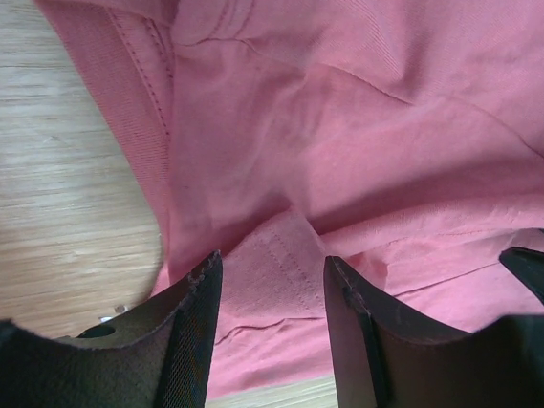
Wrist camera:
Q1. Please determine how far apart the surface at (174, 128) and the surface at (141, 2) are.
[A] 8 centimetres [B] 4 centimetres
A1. B

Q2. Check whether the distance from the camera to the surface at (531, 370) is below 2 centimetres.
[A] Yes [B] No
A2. B

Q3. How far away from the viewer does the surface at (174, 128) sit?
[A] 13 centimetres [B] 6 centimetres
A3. A

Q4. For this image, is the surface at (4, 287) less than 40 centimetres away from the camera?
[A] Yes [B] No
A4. A

